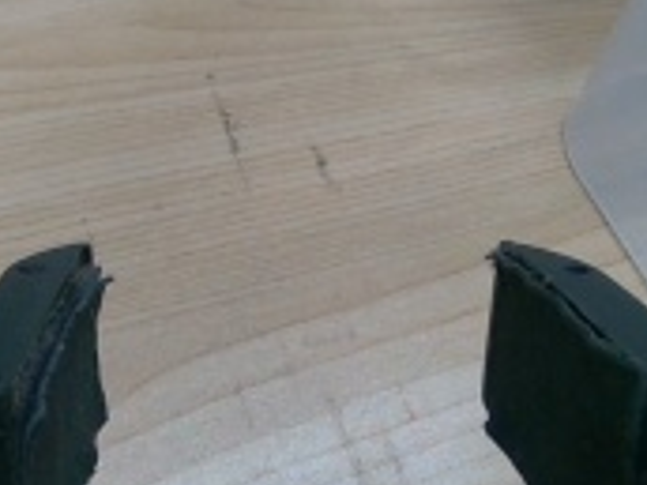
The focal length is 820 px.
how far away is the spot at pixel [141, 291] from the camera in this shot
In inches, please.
It's roughly 7.6 inches from the lens.

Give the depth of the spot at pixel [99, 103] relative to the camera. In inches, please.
It's 8.7 inches away.

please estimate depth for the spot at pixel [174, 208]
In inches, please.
About 8.2 inches.

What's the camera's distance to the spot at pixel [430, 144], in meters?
It's 0.228 meters away.

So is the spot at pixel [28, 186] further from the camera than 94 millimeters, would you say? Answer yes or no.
Yes.

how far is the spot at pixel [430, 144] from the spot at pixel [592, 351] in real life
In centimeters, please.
About 14.9 centimeters.

